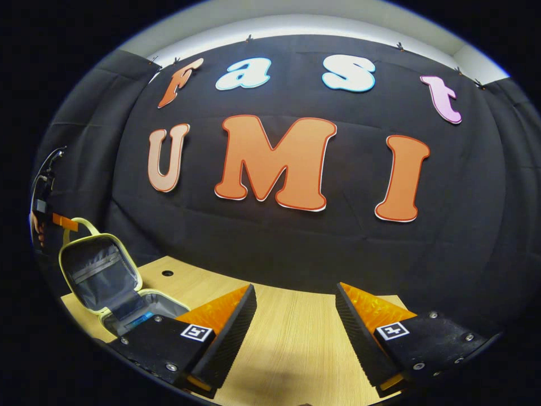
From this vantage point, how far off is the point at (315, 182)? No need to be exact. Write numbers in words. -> Four hundred ninety-five millimetres
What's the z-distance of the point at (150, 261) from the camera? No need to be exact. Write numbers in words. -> Seven hundred sixty-five millimetres
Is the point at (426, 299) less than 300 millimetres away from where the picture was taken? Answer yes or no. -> No
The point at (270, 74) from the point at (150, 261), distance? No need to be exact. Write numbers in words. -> One thousand one hundred seven millimetres
